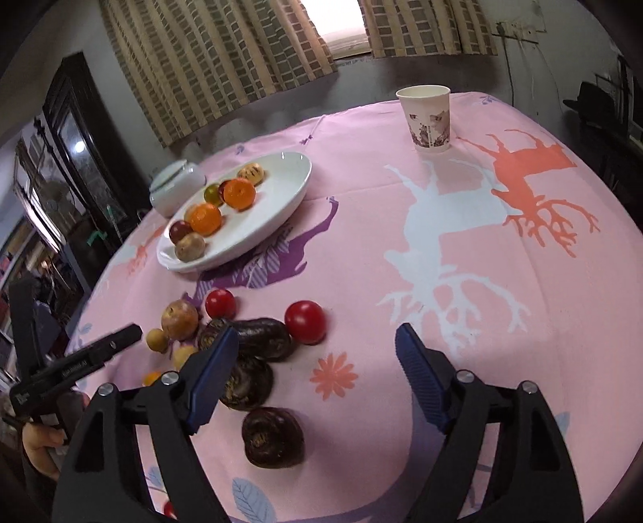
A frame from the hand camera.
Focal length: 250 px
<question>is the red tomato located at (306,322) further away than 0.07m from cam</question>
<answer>Yes.</answer>
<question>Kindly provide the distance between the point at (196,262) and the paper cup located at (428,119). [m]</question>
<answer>About 0.314m.</answer>
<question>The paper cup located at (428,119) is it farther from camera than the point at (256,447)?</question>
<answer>Yes.</answer>
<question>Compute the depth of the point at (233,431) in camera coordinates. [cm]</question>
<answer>About 14.1cm.</answer>
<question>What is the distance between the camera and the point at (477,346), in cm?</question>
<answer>About 12.4cm.</answer>
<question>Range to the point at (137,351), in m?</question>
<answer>About 0.231m.</answer>
